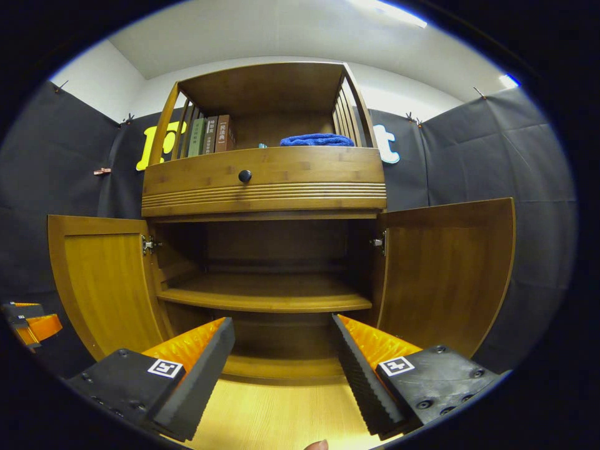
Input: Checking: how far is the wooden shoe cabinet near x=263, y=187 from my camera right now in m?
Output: about 0.369 meters
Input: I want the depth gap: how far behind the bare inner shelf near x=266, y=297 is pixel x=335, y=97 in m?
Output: about 0.186 meters
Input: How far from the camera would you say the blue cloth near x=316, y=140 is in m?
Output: about 0.471 meters
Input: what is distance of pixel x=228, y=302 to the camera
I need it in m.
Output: about 0.404 meters
